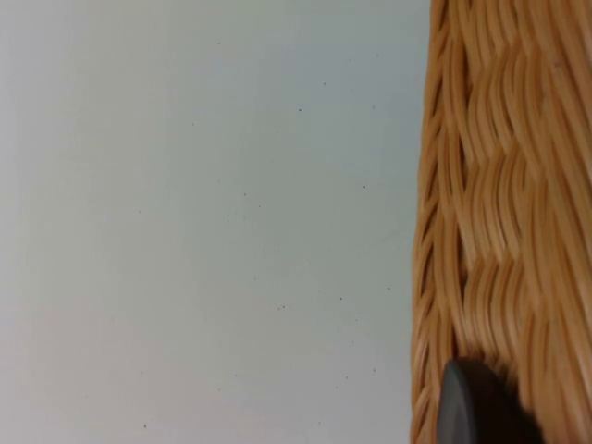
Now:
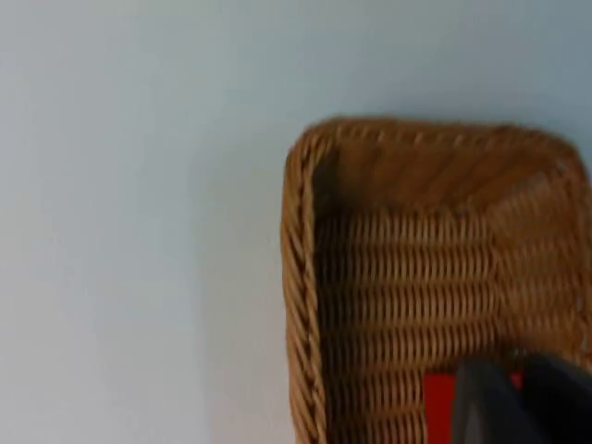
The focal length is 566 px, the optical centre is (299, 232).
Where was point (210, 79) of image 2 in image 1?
out of view
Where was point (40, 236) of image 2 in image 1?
[61, 92]
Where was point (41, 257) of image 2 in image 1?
[61, 113]
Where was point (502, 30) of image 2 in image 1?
out of view
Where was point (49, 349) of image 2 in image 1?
[65, 205]
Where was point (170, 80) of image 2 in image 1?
out of view
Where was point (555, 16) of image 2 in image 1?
out of view
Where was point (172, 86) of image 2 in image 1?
out of view
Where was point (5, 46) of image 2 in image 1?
out of view
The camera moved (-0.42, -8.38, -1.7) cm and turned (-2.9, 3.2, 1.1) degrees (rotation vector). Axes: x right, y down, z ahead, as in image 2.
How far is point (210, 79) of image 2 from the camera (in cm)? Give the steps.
Match in image 1: out of view, so can't triangulate
Estimated depth ≈ 32.9 cm
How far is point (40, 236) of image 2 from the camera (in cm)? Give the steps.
Match in image 1: (61, 92)
Lens distortion: small
Without the rotation = (61, 92) rotated by (2.9, -3.2, -1.1) degrees = (16, 62)
Parallax in y = 62 − 236 = -174 px
Pixels from centre = 62 − 232 = -170 px
Depth = (focal length × move down − pixels from centre × move ahead) / parallax = (566 × (-8.38) − (-170) × (-1.7)) / (-174) = (-4743.08 − 289) / (-174) = -5032.08 / (-174) = 28.9 cm
